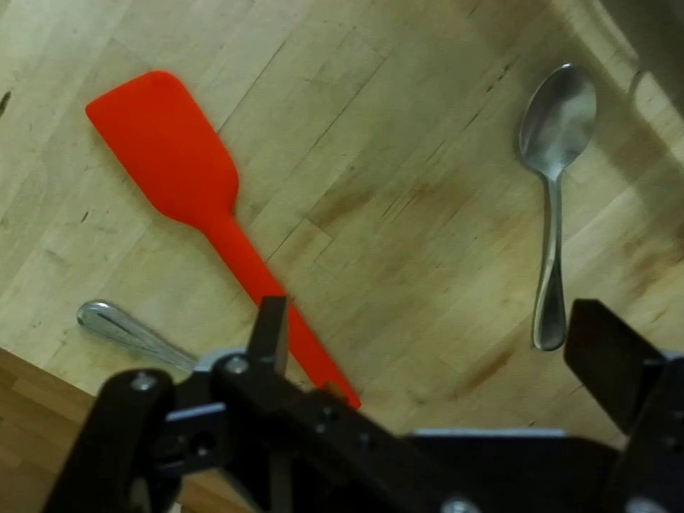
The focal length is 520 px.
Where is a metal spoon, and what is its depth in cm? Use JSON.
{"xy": [102, 318], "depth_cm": 34.0}
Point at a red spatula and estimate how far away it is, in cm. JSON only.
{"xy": [149, 122], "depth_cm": 28.7}
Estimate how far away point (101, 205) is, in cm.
31.2
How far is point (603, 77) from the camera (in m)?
0.288
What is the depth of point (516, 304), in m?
0.353
